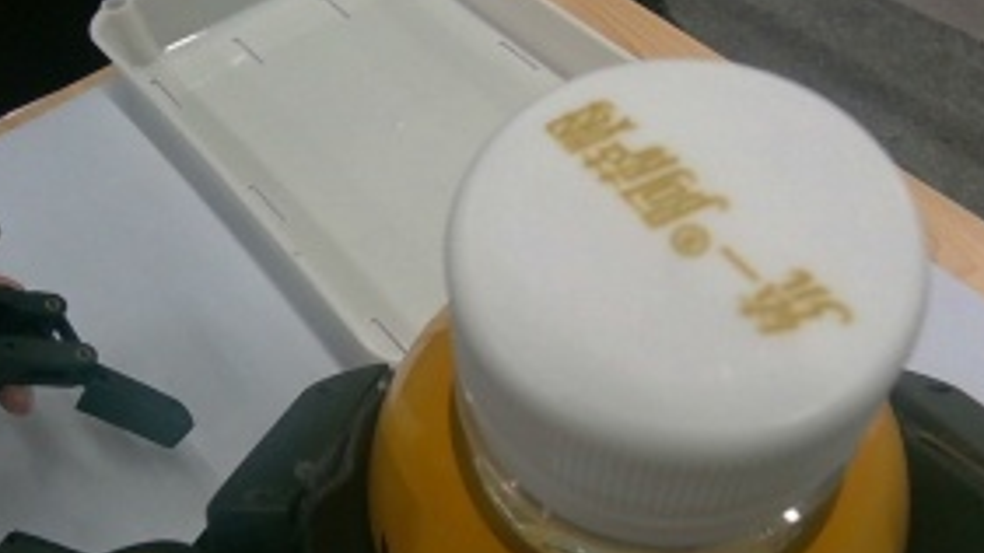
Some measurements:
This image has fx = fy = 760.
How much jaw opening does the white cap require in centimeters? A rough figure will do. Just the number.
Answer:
3
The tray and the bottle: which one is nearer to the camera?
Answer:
bottle
